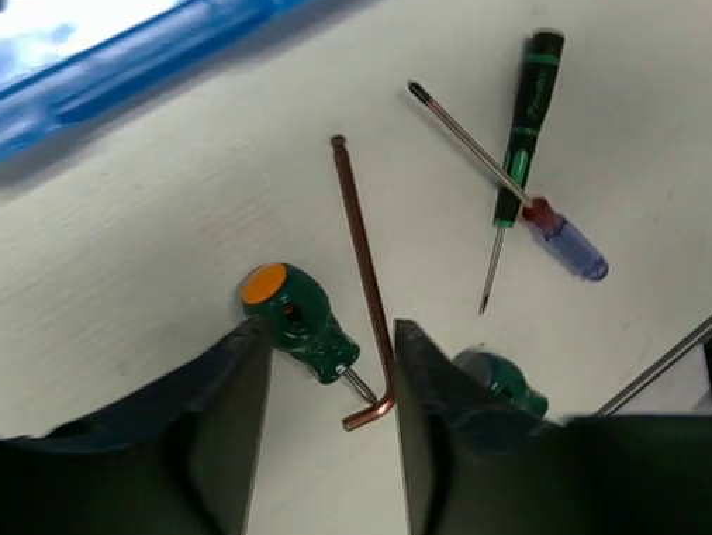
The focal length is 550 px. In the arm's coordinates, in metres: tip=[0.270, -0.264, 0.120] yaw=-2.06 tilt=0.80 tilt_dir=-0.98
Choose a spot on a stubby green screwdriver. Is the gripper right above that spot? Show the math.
Stubby green screwdriver: pixel (297, 327)
Where the gripper would land: (235, 263)
Error right in the picture ≈ 0.019 m
Error up in the picture ≈ -0.026 m
Picture right, in the arm's axes = (cos(yaw), sin(yaw)) = (cos(-2.06), sin(-2.06)) = (-0.470, -0.883)
Picture up, in the arm's axes = (-sin(yaw), cos(yaw)) = (0.883, -0.470)
Move = error right × picture right + error up × picture up = 0.019 × (-0.470, -0.883) + (-0.026) × (0.883, -0.470) = (-0.032, -0.005) m
Goal = tip + move = (0.270, -0.264) + (-0.032, -0.005) = (0.238, -0.269) m
Length of the move = √((-0.032)² + (-0.005)²) = 0.032 m
Lined up (within 0.02 m)? 0.032 ≥ 0.02, so no
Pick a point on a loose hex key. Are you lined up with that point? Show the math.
Loose hex key: pixel (363, 278)
Where the gripper would land: (235, 263)
Error right in the picture ≈ 0.062 m
Error up in the picture ≈ -0.012 m
Picture right, in the arm's axes = (cos(yaw), sin(yaw)) = (cos(-2.06), sin(-2.06)) = (-0.470, -0.883)
Picture up, in the arm's axes = (-sin(yaw), cos(yaw)) = (0.883, -0.470)
Move = error right × picture right + error up × picture up = 0.062 × (-0.470, -0.883) + (-0.012) × (0.883, -0.470) = (-0.040, -0.049) m
Goal = tip + move = (0.270, -0.264) + (-0.040, -0.049) = (0.230, -0.313) m
Length of the move = √((-0.040)² + (-0.049)²) = 0.063 m
Lined up (within 0.02 m)? 0.063 ≥ 0.02, so no
